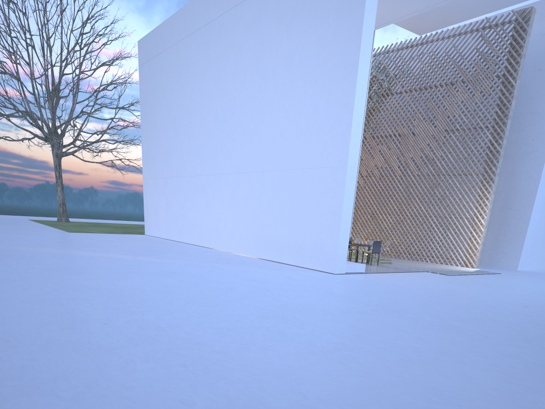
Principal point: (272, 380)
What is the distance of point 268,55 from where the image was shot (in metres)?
6.64

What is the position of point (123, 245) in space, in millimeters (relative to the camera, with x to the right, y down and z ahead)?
(-2887, -2627, 8498)

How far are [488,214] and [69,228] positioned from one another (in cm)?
1070

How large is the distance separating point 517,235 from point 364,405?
878 cm

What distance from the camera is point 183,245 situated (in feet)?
31.0

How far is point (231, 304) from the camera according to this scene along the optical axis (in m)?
3.74

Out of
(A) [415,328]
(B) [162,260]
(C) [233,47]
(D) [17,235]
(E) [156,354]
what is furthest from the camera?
(D) [17,235]

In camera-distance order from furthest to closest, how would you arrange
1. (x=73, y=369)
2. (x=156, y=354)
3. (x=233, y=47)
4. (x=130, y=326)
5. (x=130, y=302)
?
(x=233, y=47) > (x=130, y=302) > (x=130, y=326) > (x=156, y=354) > (x=73, y=369)

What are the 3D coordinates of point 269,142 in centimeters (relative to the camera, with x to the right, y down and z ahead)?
(-5, -378, 695)

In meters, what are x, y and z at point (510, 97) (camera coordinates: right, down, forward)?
(4.11, -4.89, 7.57)

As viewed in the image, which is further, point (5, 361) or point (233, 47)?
point (233, 47)

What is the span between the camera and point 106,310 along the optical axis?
322 cm

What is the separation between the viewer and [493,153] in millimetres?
7987

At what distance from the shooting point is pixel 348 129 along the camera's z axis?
5.60 metres

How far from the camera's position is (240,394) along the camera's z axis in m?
1.90

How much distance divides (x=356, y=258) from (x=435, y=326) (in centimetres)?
478

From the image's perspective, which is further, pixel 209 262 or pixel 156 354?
pixel 209 262

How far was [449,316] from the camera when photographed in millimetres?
3846

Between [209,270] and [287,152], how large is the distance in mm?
2417

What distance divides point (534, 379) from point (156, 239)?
32.4 feet

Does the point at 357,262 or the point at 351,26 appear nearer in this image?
the point at 351,26

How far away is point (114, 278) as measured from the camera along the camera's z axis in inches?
182

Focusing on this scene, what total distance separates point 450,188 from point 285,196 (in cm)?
386
